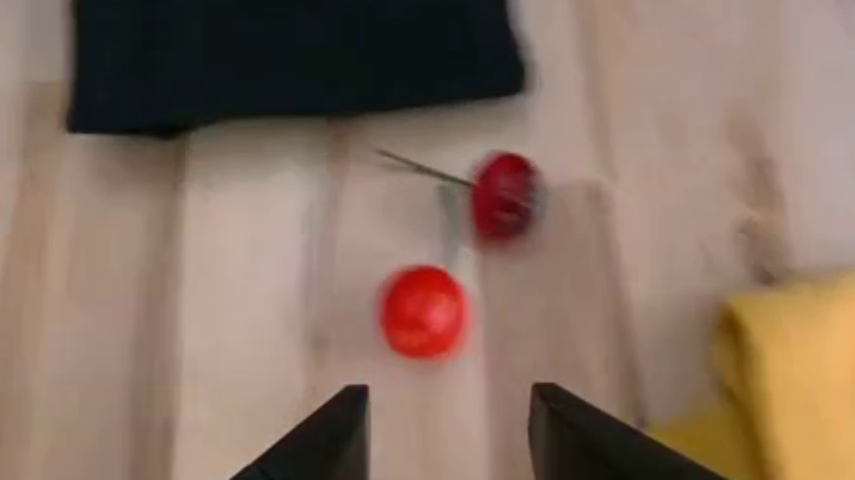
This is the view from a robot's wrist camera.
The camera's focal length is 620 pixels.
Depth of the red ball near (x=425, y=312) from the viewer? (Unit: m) About 0.16 m from the camera.
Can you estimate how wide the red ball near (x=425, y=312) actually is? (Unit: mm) Close to 25 mm.
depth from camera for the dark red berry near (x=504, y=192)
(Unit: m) Maybe 0.17 m.
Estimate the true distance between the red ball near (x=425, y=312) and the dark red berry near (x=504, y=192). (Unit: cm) They're about 4 cm apart.
